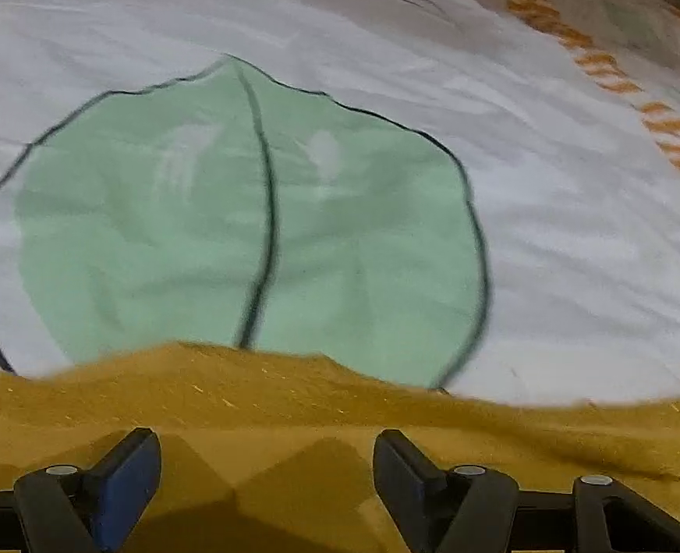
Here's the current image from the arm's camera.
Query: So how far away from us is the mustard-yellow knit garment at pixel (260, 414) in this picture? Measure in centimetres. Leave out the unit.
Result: 16.5
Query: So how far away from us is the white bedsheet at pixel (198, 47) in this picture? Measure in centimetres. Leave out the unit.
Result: 34.4
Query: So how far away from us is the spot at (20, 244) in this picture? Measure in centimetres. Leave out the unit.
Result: 19.6
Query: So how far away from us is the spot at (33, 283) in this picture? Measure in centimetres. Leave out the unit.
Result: 18.5
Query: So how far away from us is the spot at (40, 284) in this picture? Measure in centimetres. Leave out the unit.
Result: 18.5
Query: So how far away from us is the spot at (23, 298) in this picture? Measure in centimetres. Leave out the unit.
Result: 17.9
